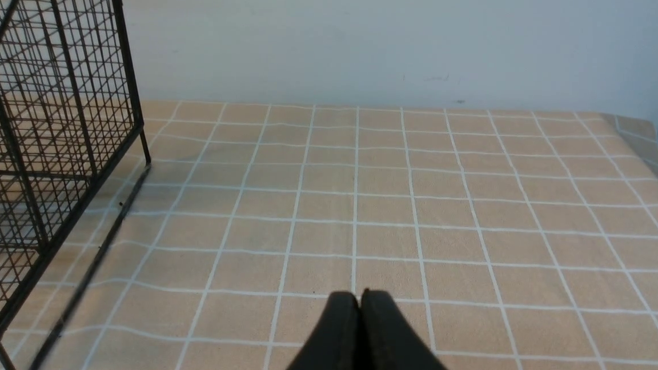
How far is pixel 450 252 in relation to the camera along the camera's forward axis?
0.400 meters

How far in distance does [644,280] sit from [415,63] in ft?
1.110

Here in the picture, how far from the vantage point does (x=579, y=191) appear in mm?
473

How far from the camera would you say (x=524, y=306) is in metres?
0.354

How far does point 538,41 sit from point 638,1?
105 mm

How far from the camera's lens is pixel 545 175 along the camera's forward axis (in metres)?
0.495

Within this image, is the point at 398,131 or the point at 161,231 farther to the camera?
the point at 398,131

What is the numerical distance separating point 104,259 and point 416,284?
23.0cm

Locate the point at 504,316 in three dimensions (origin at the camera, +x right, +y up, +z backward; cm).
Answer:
(11.9, -8.9, -34.7)

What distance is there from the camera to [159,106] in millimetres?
614

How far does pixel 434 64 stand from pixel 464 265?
0.977 feet

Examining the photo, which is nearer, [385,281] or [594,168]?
[385,281]

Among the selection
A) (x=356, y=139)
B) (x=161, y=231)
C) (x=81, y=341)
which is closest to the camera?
(x=81, y=341)

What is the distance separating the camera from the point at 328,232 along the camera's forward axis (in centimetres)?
41.8

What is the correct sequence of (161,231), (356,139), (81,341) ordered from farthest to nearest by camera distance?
(356,139), (161,231), (81,341)

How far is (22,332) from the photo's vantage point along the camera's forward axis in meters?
0.331

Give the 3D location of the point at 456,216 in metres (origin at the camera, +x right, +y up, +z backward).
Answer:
(0.109, -0.027, -0.439)

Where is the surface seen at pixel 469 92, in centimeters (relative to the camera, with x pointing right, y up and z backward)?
(16.8, 11.2, -62.1)

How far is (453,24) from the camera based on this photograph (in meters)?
0.577

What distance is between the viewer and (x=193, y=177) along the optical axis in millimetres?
485

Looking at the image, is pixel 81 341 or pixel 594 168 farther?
pixel 594 168

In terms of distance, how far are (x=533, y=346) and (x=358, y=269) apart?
0.128 m

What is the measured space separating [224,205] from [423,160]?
20.2 centimetres
